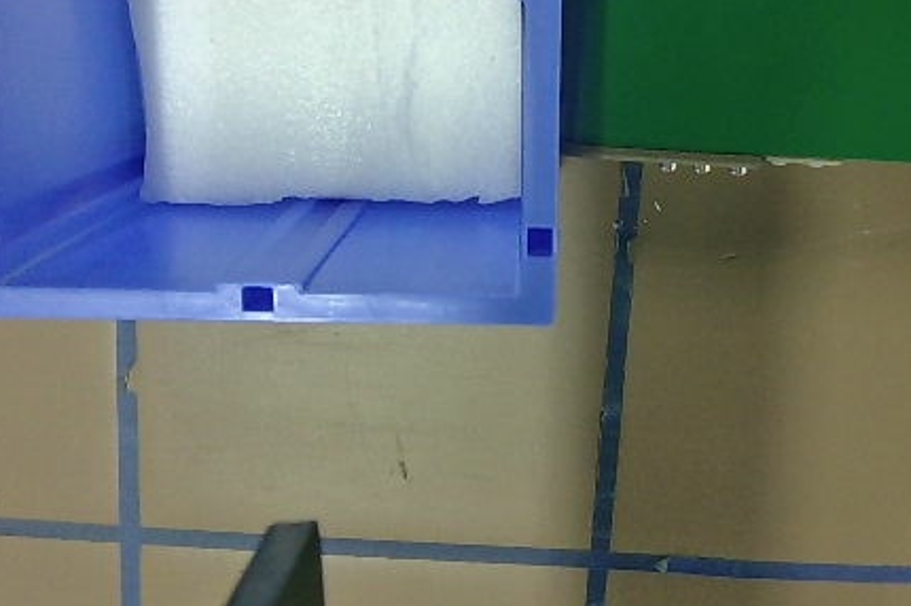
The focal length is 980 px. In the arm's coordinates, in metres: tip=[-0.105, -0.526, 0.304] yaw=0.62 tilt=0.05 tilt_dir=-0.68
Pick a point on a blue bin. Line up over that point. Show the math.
Blue bin: at (58, 236)
Where the gripper would land: (559, 204)
Offset right in the image ≈ -0.191 m
Offset up in the image ≈ 0.010 m, ignoring height (the point only appears below the landing spot because of the viewpoint)
Image right, in the arm's axes = (cos(yaw), sin(yaw)) = (cos(0.62), sin(0.62)) = (0.814, 0.581)
Image up, in the arm's axes = (-sin(yaw), cos(yaw)) = (-0.581, 0.814)
Move = offset right * image right + offset up * image up = -0.191 * (0.814, 0.581) + 0.010 * (-0.581, 0.814) = (-0.161, -0.103) m
New position = tip + move = (-0.105, -0.526) + (-0.161, -0.103) = (-0.266, -0.629) m
Length of the move = sqrt((-0.161)^2 + (-0.103)^2) = 0.191 m
Lined up already (within 0.02 m)? 0.191 >= 0.02, so no
